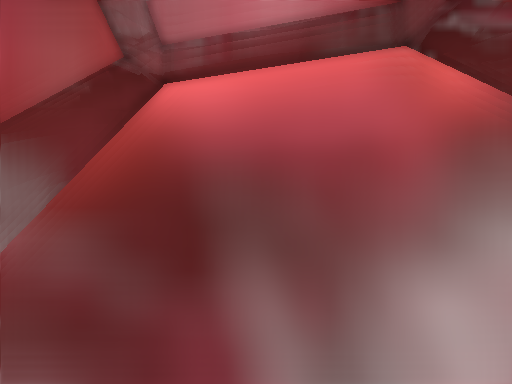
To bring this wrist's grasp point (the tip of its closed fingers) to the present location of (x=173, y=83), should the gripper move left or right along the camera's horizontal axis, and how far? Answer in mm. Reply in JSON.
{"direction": "left", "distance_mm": 41}

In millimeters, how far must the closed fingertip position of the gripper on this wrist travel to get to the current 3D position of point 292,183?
93

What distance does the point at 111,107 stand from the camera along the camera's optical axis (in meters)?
0.069

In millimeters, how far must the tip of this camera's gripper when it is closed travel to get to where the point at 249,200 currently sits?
95

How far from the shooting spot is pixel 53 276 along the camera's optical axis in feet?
0.103

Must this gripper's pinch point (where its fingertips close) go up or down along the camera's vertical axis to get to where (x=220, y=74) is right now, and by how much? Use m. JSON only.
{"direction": "up", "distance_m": 0.045}

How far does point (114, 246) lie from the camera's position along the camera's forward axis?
3.4cm

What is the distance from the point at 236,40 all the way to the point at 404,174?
8.8cm

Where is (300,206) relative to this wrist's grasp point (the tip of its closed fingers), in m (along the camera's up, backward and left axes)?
(-0.006, 0.097, -0.001)

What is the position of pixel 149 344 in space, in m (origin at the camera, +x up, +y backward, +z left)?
(-0.016, -0.023, 0.011)

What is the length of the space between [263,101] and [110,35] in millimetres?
66

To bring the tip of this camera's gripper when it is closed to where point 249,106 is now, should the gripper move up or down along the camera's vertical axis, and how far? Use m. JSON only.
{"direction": "up", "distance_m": 0.021}

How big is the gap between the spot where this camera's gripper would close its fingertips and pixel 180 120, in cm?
7.4

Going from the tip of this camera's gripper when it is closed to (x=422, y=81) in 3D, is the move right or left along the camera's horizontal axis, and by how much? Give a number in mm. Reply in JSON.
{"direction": "right", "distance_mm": 38}

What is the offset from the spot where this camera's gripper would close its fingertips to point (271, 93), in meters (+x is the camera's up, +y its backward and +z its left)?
(0.027, 0.062, 0.001)

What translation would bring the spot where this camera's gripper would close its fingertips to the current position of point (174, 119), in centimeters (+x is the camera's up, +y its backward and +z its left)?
(1.8, 6.5, 3.0)

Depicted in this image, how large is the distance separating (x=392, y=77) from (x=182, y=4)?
0.082 m

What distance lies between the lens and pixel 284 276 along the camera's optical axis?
0.026 m

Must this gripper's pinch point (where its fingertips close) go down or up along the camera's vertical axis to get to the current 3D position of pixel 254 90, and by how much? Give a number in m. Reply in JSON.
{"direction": "up", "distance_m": 0.030}

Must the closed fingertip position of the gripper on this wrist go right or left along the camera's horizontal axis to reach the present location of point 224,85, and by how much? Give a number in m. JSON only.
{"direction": "left", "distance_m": 0.017}
